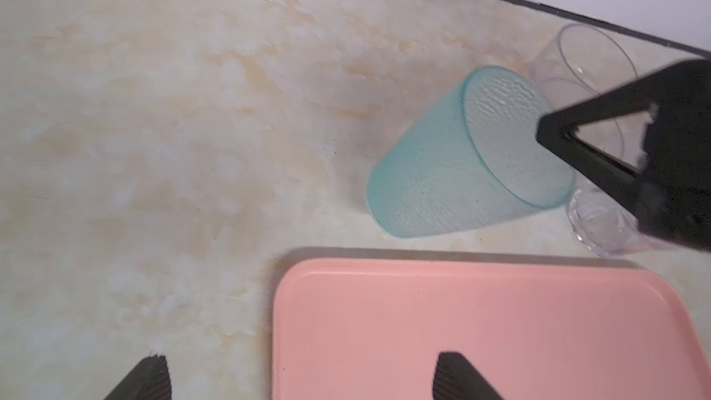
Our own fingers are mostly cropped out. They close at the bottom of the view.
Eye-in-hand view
Distance from the claw tips to the pink tray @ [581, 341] is estimated at 34.5 centimeters.
